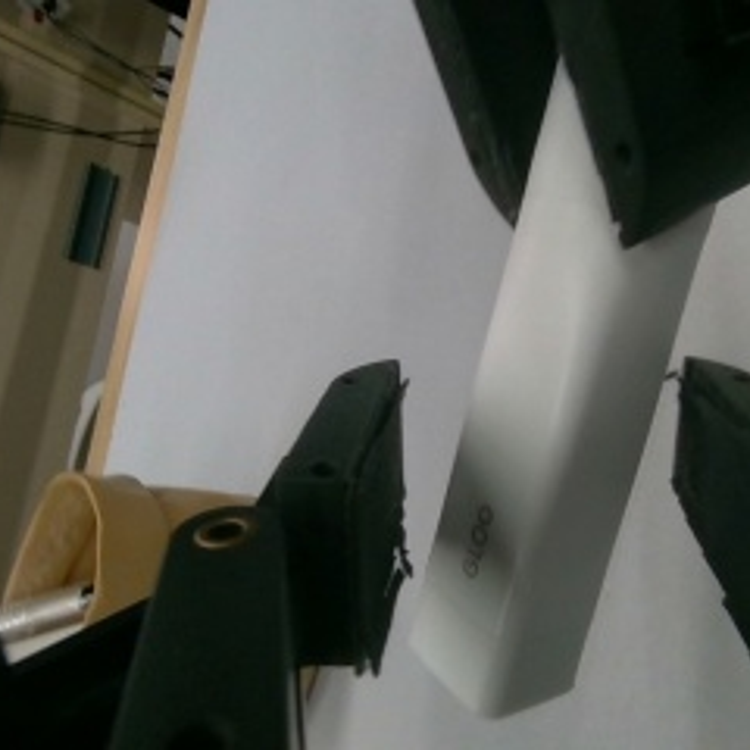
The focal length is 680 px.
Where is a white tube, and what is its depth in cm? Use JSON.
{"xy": [589, 310], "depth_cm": 8.0}
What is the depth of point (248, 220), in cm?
33.5
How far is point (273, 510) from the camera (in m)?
0.071
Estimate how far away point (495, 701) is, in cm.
9.1
